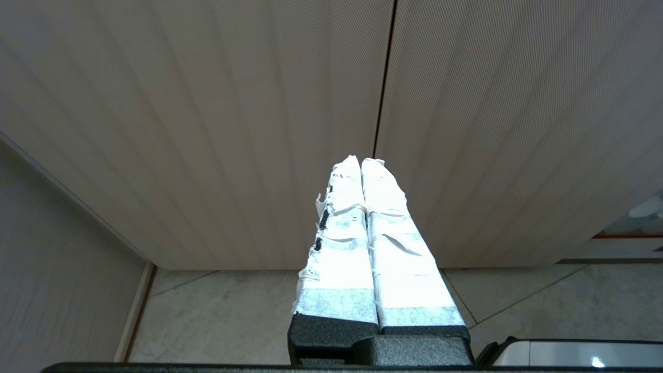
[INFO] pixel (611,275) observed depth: 76.2cm.
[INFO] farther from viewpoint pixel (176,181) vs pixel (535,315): Pixel (535,315).
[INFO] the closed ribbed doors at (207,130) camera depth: 37.1cm.
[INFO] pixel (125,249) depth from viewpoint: 67.8cm.
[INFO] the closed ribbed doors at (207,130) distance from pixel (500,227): 47.9cm.
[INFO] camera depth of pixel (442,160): 41.6cm.
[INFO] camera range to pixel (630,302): 72.6cm.
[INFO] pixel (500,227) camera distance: 56.6cm.
